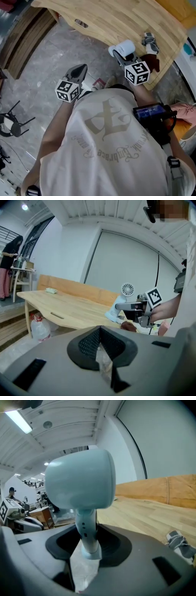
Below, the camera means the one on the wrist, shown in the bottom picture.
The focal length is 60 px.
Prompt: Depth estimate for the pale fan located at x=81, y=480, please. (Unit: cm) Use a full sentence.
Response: The estimated depth of the pale fan located at x=81, y=480 from the camera is 5.1 cm.

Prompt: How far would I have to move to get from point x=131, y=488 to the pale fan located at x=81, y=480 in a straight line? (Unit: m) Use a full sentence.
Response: The actual distance between point x=131, y=488 and the pale fan located at x=81, y=480 is close to 1.047 m.

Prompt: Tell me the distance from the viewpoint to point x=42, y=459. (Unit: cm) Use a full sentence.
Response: Point x=42, y=459 has a depth from the camera of 342.8 cm.

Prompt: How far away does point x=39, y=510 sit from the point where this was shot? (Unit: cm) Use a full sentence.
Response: Measured from the camera, point x=39, y=510 is 126.9 cm away.

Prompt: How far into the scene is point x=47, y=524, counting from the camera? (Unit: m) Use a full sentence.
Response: The z-distance from the camera to point x=47, y=524 is 1.324 m.

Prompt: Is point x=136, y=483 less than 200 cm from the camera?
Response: yep

